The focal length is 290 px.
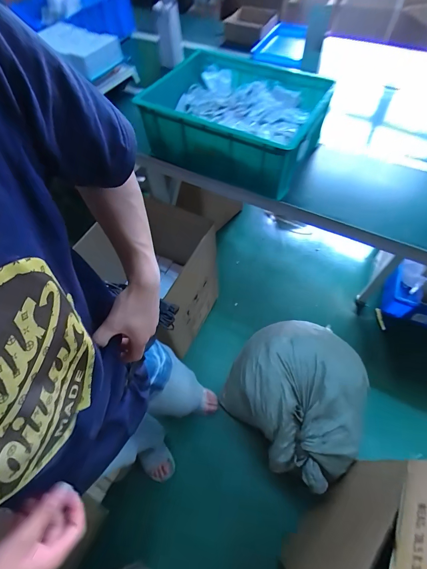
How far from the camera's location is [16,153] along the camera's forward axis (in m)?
0.207

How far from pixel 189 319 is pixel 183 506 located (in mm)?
758

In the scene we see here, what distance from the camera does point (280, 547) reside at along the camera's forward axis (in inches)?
42.50

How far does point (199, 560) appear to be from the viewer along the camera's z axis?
1.083 metres

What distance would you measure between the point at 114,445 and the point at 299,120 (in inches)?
36.54

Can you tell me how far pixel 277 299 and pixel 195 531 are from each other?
1.108m

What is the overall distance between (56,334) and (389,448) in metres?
1.495

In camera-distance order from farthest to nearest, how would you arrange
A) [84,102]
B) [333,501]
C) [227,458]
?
[227,458], [333,501], [84,102]

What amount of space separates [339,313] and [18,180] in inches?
61.26

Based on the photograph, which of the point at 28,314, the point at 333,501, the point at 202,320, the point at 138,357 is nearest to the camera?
the point at 28,314

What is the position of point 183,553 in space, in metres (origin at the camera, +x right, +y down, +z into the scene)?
(-0.114, 1.017, 1.099)

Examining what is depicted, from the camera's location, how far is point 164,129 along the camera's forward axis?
85.5cm

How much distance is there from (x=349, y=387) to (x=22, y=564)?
37.34 inches

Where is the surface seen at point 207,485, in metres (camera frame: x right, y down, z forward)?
(-0.026, 0.838, 1.210)

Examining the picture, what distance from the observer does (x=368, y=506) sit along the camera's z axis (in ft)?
3.357

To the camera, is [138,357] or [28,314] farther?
[138,357]

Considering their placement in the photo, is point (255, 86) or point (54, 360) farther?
point (255, 86)

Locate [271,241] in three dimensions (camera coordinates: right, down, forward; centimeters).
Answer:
(35.9, -26.3, 179.4)

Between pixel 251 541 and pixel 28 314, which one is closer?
pixel 28 314

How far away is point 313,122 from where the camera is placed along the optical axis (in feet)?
2.620

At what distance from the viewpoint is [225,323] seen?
58.23 inches

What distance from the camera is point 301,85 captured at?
34.85 inches

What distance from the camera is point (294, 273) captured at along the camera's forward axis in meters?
1.701
